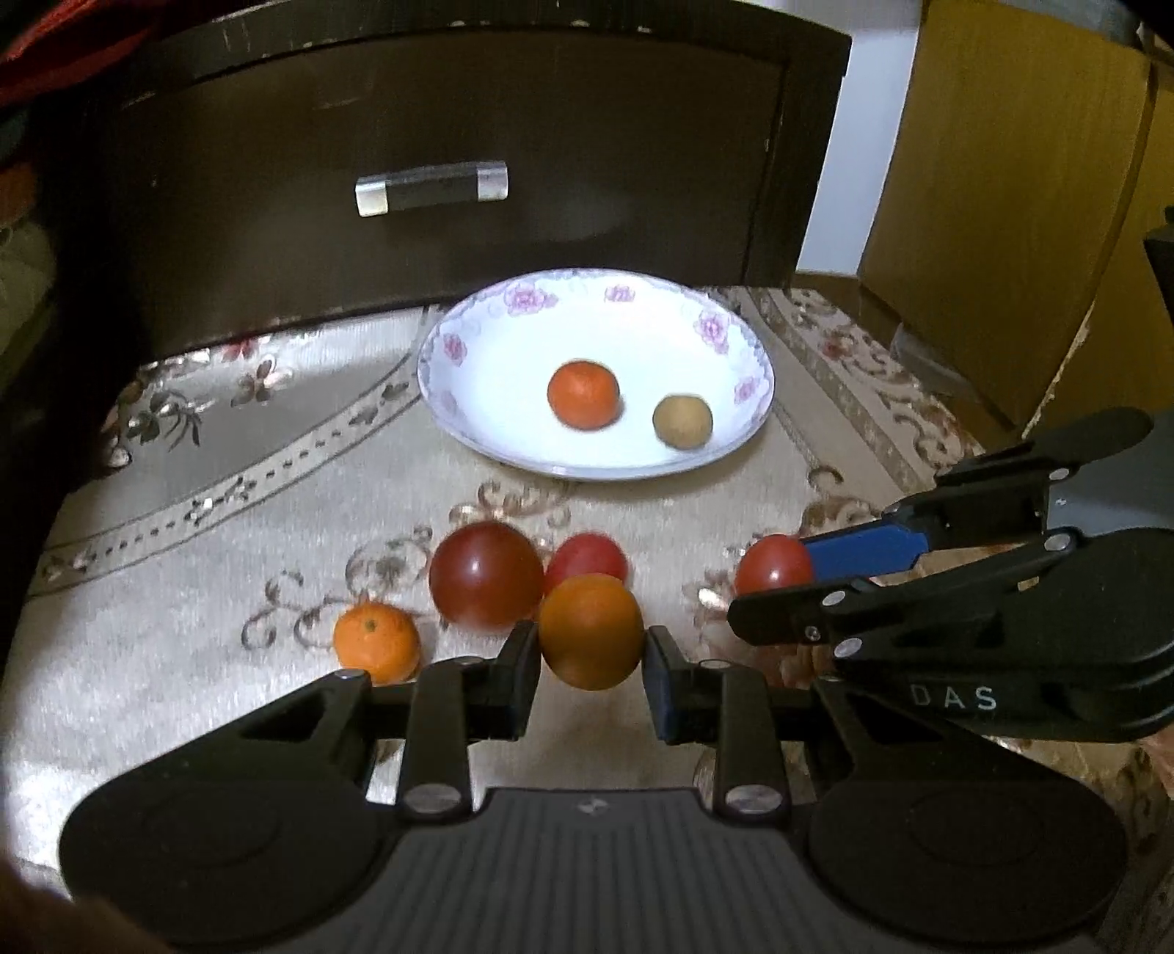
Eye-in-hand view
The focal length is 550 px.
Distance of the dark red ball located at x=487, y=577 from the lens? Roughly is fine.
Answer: 0.18 metres
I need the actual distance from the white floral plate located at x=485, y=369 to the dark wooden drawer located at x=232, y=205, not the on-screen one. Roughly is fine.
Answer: 0.20 metres
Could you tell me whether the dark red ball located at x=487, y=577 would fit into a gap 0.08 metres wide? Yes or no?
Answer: yes
